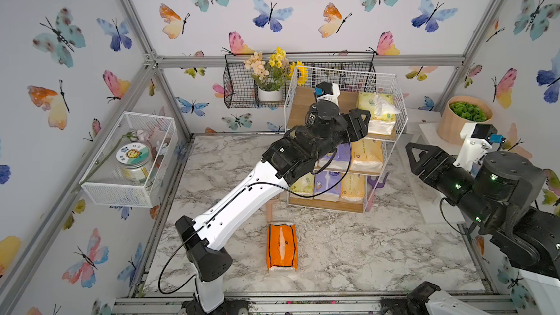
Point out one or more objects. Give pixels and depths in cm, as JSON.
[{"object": "aluminium front rail", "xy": [324, 312], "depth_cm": 76.4}, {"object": "purple plastic scoop", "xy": [373, 183], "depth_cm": 105.8}, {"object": "artificial flowers in white pot", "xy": [271, 81], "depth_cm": 94.6}]
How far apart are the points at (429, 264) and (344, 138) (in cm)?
60.2
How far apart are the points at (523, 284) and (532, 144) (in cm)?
41.5
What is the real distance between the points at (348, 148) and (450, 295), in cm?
46.2
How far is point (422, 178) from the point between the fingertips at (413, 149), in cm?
11.0
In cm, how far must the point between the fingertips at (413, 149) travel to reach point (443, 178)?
11.1
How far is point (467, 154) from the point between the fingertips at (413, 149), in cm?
11.1
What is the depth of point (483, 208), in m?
0.395
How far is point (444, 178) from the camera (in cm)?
45.9
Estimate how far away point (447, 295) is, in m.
0.620
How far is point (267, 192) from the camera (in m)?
0.461
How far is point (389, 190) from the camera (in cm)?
103.8
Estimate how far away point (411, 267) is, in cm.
84.2
